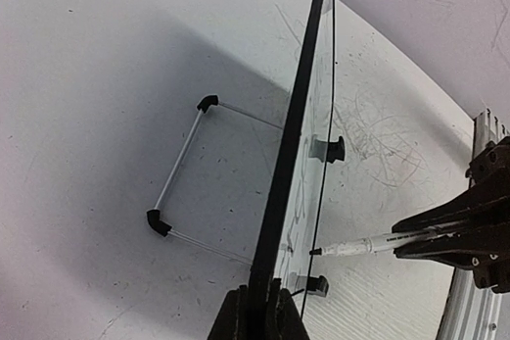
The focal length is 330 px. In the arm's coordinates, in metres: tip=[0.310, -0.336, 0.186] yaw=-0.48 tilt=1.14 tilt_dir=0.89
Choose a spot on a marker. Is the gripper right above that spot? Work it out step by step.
Marker: at (383, 242)
Where the gripper would land: (173, 328)
Offset right in the image ≈ 0.090 m
Offset up in the image ≈ 0.040 m
Image right, in the arm's axes = (cos(yaw), sin(yaw)) = (cos(-0.48), sin(-0.48)) = (0.887, -0.462)
Image up, in the arm's axes = (-sin(yaw), cos(yaw)) = (0.462, 0.887)
Move = offset right · image right + offset up · image up = 0.090 · (0.887, -0.462) + 0.040 · (0.462, 0.887) = (0.098, -0.006) m
Goal = tip + move = (0.310, -0.336) + (0.098, -0.006) = (0.408, -0.342) m
Distance to move = √(0.098² + (-0.006)²) = 0.098 m
Lined up (within 0.02 m)? 0.098 ≥ 0.02, so no
